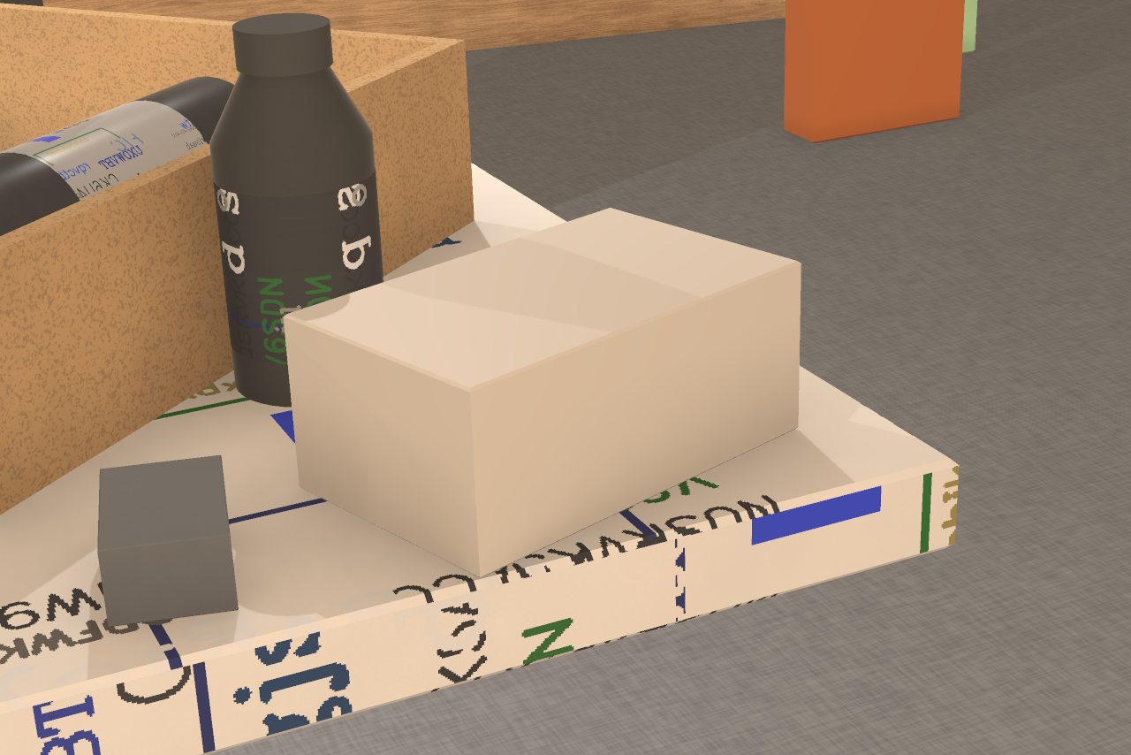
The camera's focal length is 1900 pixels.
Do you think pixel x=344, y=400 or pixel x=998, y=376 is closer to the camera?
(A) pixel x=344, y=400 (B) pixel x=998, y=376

A

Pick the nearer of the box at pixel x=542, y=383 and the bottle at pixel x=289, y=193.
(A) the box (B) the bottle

A

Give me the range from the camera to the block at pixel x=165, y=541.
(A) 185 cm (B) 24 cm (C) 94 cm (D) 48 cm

D

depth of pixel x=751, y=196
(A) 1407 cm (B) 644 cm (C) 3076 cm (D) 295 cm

D

